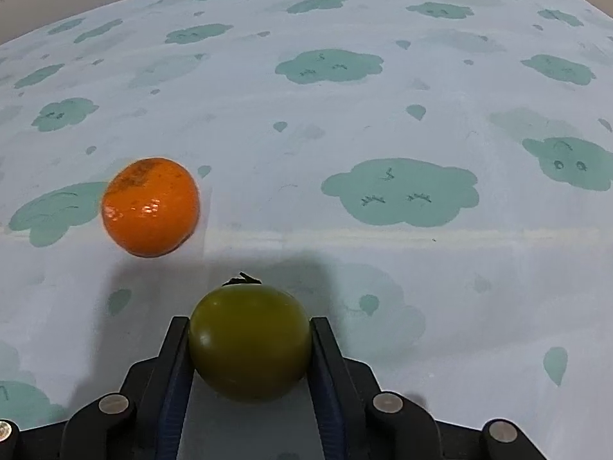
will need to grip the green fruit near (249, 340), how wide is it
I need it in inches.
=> It measures about 1.3 in.
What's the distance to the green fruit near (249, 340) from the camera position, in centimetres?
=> The camera is 9.9 cm from the green fruit near (249, 340).
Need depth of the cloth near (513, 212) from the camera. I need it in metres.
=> 0.145 m or so.
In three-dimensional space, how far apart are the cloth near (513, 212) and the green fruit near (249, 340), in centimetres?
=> Straight line: 12.9 cm.
